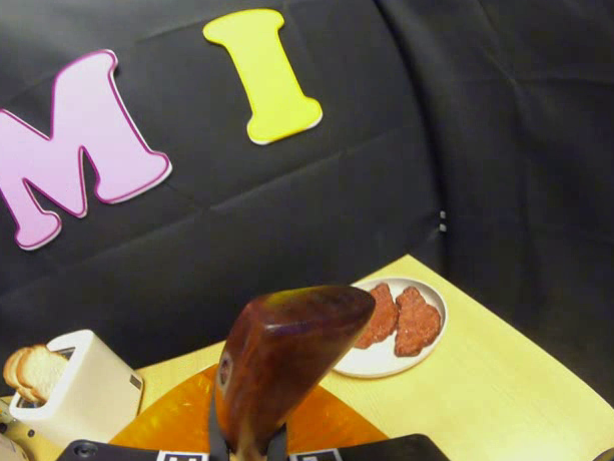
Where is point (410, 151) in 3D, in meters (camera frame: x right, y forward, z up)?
(0.253, 0.715, 0.207)

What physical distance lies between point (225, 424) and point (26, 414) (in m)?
0.41

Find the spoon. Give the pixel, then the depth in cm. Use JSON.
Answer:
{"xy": [288, 347], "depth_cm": 6.2}

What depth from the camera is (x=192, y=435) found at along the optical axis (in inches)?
2.97

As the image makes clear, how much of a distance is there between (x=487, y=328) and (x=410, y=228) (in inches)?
17.08

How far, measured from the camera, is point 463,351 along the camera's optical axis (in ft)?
1.18

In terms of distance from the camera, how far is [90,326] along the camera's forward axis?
0.52 metres

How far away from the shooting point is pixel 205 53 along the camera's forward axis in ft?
1.56

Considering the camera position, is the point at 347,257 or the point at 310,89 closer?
the point at 310,89

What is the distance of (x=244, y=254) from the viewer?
0.61 metres

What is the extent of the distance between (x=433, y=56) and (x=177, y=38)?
540 millimetres

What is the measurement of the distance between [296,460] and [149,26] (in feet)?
2.18

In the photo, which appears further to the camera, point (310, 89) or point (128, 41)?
point (310, 89)

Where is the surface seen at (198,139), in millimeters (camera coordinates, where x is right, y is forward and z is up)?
(-186, 518, 183)

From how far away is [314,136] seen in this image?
0.60 metres

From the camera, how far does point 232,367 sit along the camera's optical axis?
0.07m

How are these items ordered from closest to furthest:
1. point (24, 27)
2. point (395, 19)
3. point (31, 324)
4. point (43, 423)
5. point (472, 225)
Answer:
point (43, 423) → point (24, 27) → point (31, 324) → point (395, 19) → point (472, 225)

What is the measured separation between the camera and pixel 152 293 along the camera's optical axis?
0.56 meters
